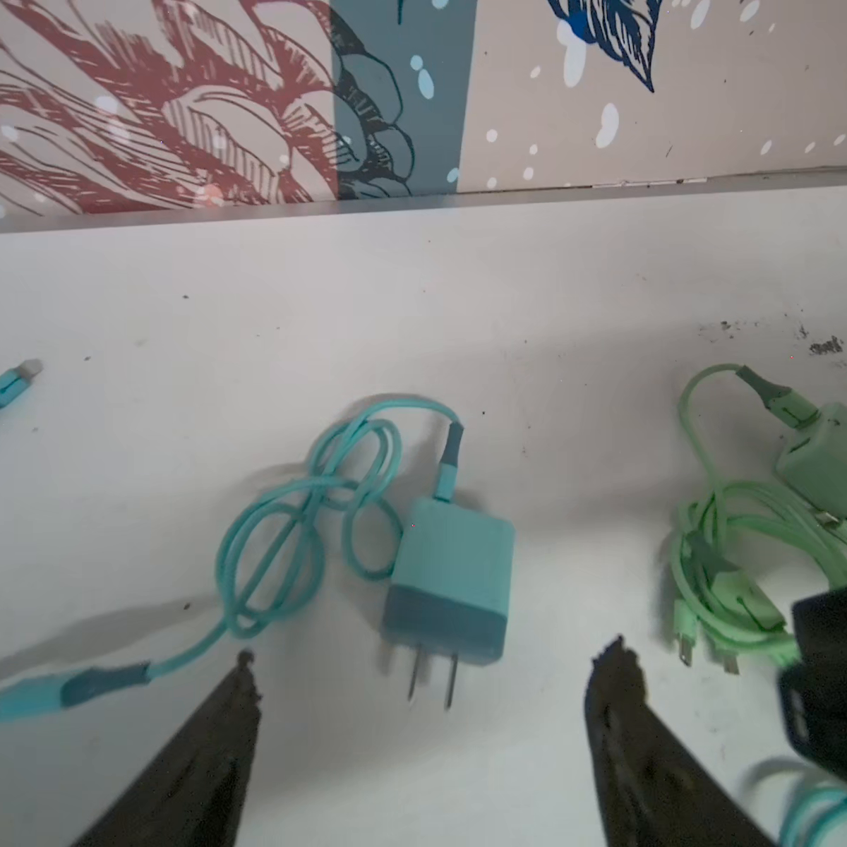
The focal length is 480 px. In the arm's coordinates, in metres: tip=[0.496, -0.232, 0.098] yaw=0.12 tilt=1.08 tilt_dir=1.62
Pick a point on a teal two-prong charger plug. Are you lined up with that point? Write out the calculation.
Teal two-prong charger plug: pixel (447, 580)
Spot straight below the gripper: (383, 723)
Error right in the picture ~ 0.020 m
Error up in the picture ~ 0.038 m
Picture right, in the arm's axes = (cos(yaw), sin(yaw)) = (cos(0.12), sin(0.12)) = (0.993, 0.120)
Picture up, in the arm's axes = (-sin(yaw), cos(yaw)) = (-0.120, 0.993)
Move = error right * picture right + error up * picture up = 0.020 * (0.993, 0.120) + 0.038 * (-0.120, 0.993) = (0.015, 0.040) m
Goal = tip + move = (0.496, -0.232) + (0.015, 0.040) = (0.511, -0.192) m
Distance to move = sqrt(0.015**2 + 0.040**2) = 0.043 m
Lined up (within 0.02 m)? 0.043 >= 0.02, so no
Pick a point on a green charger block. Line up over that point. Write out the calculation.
Green charger block: pixel (842, 471)
Spot straight below the gripper: (383, 723)
Error right in the picture ~ 0.198 m
Error up in the picture ~ 0.086 m
Picture right, in the arm's axes = (cos(yaw), sin(yaw)) = (cos(0.12), sin(0.12)) = (0.993, 0.120)
Picture up, in the arm's axes = (-sin(yaw), cos(yaw)) = (-0.120, 0.993)
Move = error right * picture right + error up * picture up = 0.198 * (0.993, 0.120) + 0.086 * (-0.120, 0.993) = (0.186, 0.109) m
Goal = tip + move = (0.496, -0.232) + (0.186, 0.109) = (0.682, -0.123) m
Distance to move = sqrt(0.186**2 + 0.109**2) = 0.216 m
Lined up before moving (within 0.02 m)? 0.216 >= 0.02, so no
